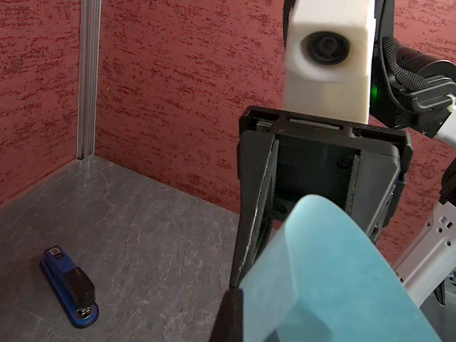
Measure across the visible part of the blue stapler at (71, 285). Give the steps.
True size ≈ 15.1 cm
Opposite edges: (51, 247), (92, 323)
Size in pixels = √((92 − 51)² + (323 − 247)²) = 86 px
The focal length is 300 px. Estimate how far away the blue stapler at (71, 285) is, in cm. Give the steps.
Distance = focal length × true size / size in pixels = 300 × 15.1 / 86 = 52.7 cm
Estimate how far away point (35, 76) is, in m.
0.66
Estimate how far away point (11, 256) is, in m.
0.55
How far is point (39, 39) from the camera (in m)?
0.64
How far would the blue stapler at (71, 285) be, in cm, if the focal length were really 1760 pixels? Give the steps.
Distance = focal length × true size / size in pixels = 1760 × 15.1 / 86 = 309.0 cm
